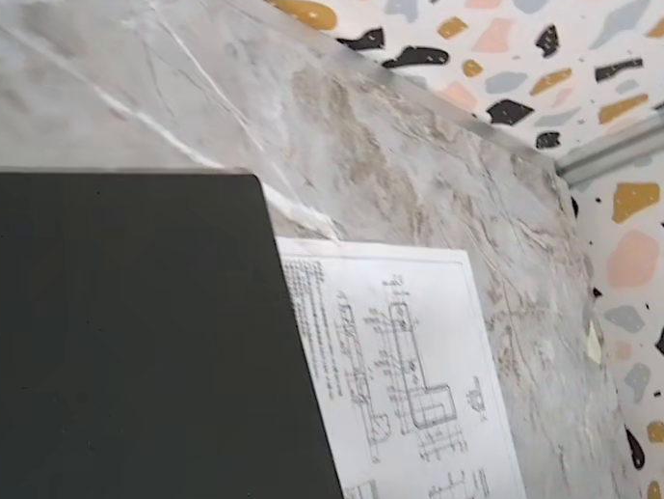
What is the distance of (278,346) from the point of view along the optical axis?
0.308m

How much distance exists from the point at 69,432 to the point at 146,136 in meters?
0.125

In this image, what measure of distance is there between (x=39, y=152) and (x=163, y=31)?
9.8 centimetres

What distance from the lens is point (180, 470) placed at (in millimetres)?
248

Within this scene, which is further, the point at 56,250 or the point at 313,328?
the point at 313,328

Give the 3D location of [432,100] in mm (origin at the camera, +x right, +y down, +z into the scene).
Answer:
(78, -107, 518)

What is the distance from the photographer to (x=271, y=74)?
0.367m

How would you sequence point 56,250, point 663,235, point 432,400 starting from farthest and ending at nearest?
point 663,235 > point 432,400 > point 56,250

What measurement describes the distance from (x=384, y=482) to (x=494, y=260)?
0.744ft

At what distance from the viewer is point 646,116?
2.204ft

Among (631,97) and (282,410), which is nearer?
(282,410)

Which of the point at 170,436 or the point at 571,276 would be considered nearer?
the point at 170,436

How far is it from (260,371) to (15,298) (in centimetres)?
11.2

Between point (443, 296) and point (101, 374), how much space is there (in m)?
0.257

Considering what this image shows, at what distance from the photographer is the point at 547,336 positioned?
1.792 feet

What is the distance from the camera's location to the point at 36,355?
0.722 feet

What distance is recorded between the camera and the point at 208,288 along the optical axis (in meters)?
0.285

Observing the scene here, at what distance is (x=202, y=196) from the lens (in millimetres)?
298

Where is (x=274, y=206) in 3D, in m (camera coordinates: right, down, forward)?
(-0.031, -0.019, 0.337)

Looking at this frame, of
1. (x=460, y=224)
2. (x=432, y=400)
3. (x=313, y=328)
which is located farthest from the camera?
(x=460, y=224)

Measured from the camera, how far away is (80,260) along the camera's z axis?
244mm

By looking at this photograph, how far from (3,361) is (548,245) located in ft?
1.658

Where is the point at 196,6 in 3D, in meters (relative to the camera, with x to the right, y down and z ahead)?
(-0.070, -0.114, 0.336)
